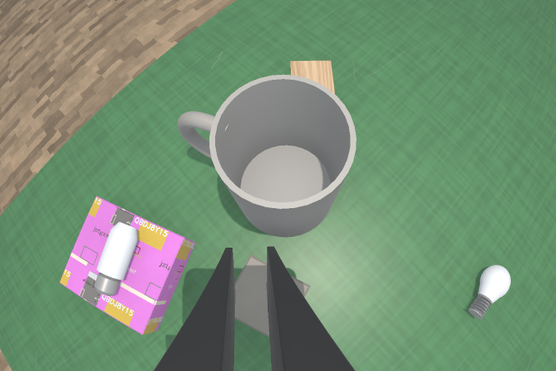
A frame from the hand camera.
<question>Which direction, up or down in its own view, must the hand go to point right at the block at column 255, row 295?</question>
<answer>Down.</answer>
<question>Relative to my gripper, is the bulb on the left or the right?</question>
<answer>Right.</answer>
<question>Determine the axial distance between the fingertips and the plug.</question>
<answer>Approximately 3.6 inches.</answer>
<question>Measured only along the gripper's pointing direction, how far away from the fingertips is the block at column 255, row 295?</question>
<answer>Approximately 3.3 inches.</answer>
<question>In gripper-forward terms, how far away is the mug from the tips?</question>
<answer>Approximately 6.7 inches.</answer>
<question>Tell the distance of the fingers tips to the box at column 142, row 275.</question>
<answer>Approximately 5.8 inches.</answer>
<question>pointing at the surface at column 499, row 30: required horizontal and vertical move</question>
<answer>Right 11.0 inches / up 4.6 inches.</answer>
